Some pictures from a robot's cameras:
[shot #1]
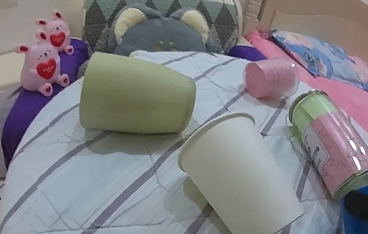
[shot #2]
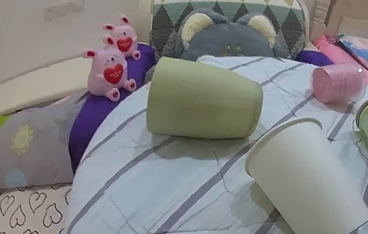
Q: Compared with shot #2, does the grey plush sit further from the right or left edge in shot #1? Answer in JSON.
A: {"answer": "right"}
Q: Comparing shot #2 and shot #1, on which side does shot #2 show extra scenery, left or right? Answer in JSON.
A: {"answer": "left"}
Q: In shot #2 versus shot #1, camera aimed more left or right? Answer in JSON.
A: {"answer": "left"}
